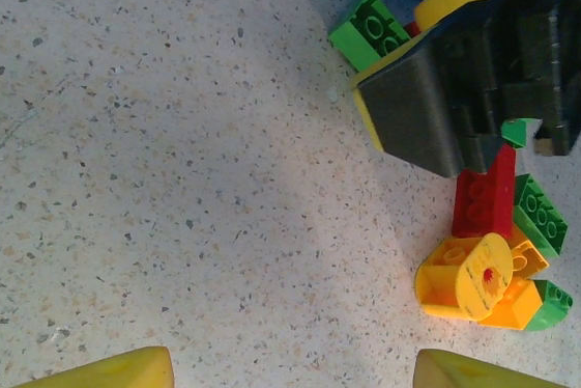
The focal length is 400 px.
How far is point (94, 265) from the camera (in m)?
0.166
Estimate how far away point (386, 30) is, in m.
0.245
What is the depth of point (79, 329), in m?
0.161
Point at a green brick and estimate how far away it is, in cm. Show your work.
Location: (371, 32)
Opposite edges: (343, 53), (390, 13)
Size in pixels = sqrt((390 - 343)^2 + (53 - 13)^2) = 62 px
True size: about 3.8 cm
Depth = focal length * true size / size in pixels = 400 * 3.8 / 62 = 24.5 cm
